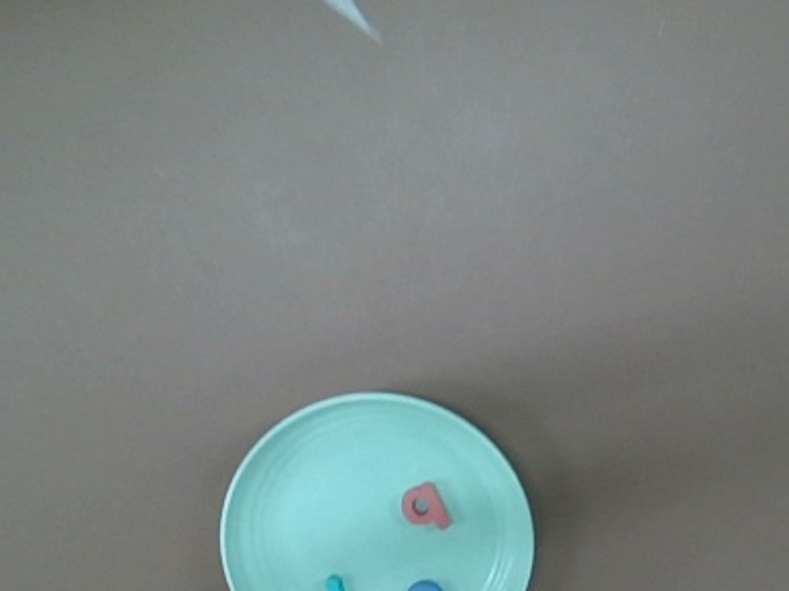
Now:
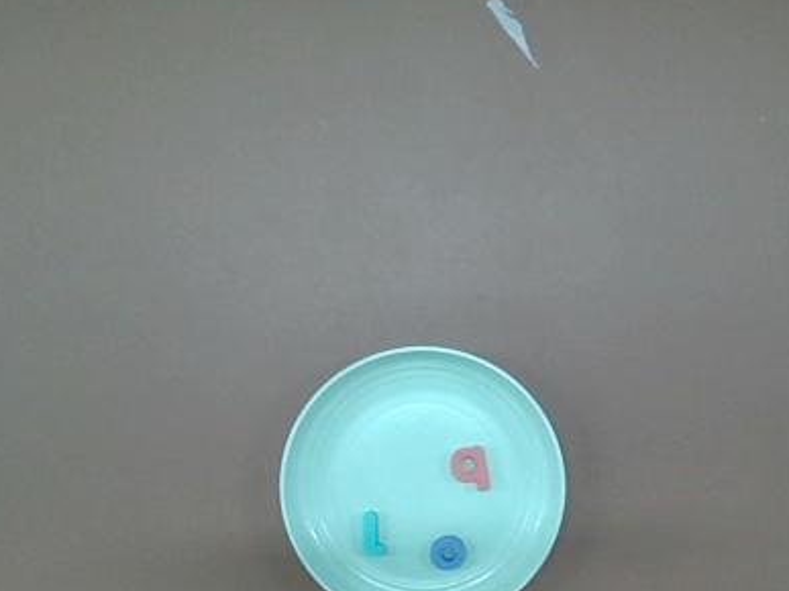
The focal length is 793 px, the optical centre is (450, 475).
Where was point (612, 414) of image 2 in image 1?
[567, 411]
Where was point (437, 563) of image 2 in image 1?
out of view
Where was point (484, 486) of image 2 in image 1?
[444, 523]
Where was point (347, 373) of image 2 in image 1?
[263, 445]
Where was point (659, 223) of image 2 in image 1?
[569, 184]
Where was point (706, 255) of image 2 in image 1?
[632, 208]
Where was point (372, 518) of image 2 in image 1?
[335, 582]
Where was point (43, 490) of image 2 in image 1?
out of view
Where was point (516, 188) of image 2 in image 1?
[396, 187]
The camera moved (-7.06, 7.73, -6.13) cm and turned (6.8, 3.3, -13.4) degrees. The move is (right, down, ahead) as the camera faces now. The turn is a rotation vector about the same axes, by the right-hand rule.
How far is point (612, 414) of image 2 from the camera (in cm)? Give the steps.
Match in image 1: (567, 411)
Lens distortion: small
Without the rotation = (567, 411) rotated by (-6.8, -3.3, 13.4) degrees = (522, 528)
Parallax in y = 528 - 414 = 114 px
Pixels from centre = 528 - 475 = 53 px
Depth = (focal length * move down - pixels from centre * move ahead) / parallax = (793 * 7.73 - 53 * (-6.13)) / 114 = (6129.89 - (-324.89)) / 114 = 6454.78 / 114 = 56.6 cm
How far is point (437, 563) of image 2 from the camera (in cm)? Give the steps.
Match in image 1: out of view, so can't triangulate
Depth by eye ≈ 57.4 cm
